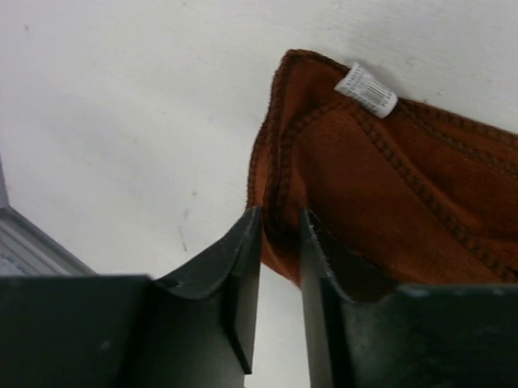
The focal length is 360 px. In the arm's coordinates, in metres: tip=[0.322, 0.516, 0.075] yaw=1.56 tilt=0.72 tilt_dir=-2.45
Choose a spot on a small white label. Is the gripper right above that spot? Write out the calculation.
Small white label: pixel (360, 85)
Where the gripper would land: (282, 213)
Gap right in the picture ~ 0.019 m
Gap up in the picture ~ 0.051 m
Picture right, in the arm's axes = (cos(yaw), sin(yaw)) = (cos(1.56), sin(1.56)) = (0.011, 1.000)
Picture up, in the arm's axes = (-sin(yaw), cos(yaw)) = (-1.000, 0.011)
Move = gap right * picture right + gap up * picture up = 0.019 * (0.011, 1.000) + 0.051 * (-1.000, 0.011) = (-0.051, 0.020) m
Target = tip + move = (0.322, 0.516) + (-0.051, 0.020) = (0.271, 0.536) m
Distance to move = sqrt((-0.051)**2 + 0.020**2) = 0.055 m
Lined up (within 0.02 m)? 0.055 >= 0.02, so no
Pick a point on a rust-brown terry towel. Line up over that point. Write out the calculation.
Rust-brown terry towel: pixel (445, 199)
Where the gripper would land: (282, 213)
Gap right in the picture ~ 0.059 m
Gap up in the picture ~ 0.006 m
Picture right, in the arm's axes = (cos(yaw), sin(yaw)) = (cos(1.56), sin(1.56)) = (0.011, 1.000)
Picture up, in the arm's axes = (-sin(yaw), cos(yaw)) = (-1.000, 0.011)
Move = gap right * picture right + gap up * picture up = 0.059 * (0.011, 1.000) + 0.006 * (-1.000, 0.011) = (-0.005, 0.059) m
Target = tip + move = (0.322, 0.516) + (-0.005, 0.059) = (0.317, 0.575) m
Distance to move = sqrt((-0.005)**2 + 0.059**2) = 0.059 m
Lined up before the move (within 0.02 m)? 0.059 >= 0.02, so no
